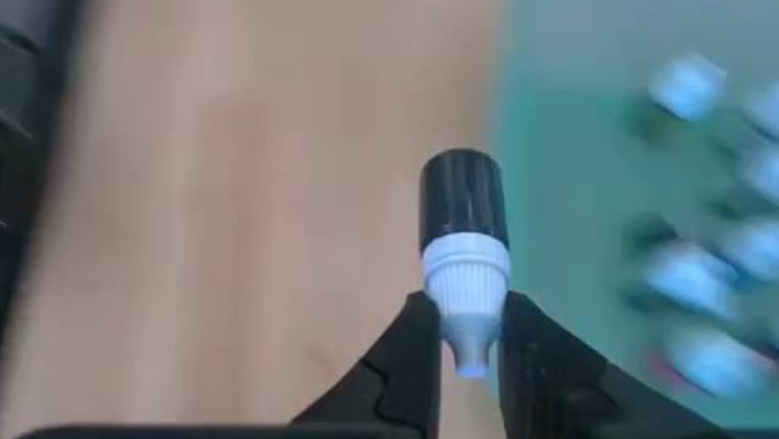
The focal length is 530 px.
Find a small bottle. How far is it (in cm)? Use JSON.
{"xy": [686, 89], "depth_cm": 26.7}
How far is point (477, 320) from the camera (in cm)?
9.8
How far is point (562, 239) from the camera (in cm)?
24.7
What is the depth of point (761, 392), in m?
0.227
